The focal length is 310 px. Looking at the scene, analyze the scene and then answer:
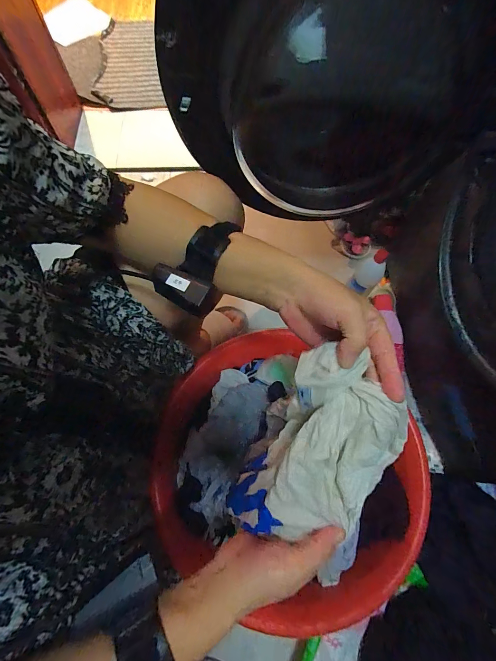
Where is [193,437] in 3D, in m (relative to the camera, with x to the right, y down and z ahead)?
(-0.106, 0.205, 0.595)

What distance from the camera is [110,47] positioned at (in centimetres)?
123.5

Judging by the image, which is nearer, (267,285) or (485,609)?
(267,285)

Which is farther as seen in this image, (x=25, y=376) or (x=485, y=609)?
(x=485, y=609)

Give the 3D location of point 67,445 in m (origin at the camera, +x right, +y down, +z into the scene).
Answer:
(-0.165, 0.105, 0.283)

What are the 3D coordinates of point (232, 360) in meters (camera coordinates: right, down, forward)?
(-0.034, 0.064, 0.665)

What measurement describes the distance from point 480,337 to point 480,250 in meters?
0.170

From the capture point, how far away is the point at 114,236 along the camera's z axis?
327mm

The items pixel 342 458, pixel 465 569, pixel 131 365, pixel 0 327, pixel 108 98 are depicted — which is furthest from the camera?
pixel 108 98

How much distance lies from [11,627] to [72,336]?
247 mm

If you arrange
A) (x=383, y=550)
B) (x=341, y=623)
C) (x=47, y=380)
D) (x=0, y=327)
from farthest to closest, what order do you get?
1. (x=383, y=550)
2. (x=341, y=623)
3. (x=47, y=380)
4. (x=0, y=327)

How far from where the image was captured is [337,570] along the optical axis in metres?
0.542

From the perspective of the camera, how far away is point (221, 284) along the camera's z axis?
12.82 inches

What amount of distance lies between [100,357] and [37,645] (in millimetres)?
256

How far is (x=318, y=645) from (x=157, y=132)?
1.521 m

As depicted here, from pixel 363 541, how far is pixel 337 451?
0.397m

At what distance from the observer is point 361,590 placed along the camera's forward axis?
0.499m

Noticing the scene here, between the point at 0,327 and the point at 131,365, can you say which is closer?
the point at 0,327

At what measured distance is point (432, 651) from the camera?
533 mm

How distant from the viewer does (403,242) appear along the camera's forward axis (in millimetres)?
911

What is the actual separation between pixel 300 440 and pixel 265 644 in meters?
0.587

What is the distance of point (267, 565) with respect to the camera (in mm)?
273

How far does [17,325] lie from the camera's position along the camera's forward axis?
0.217 metres
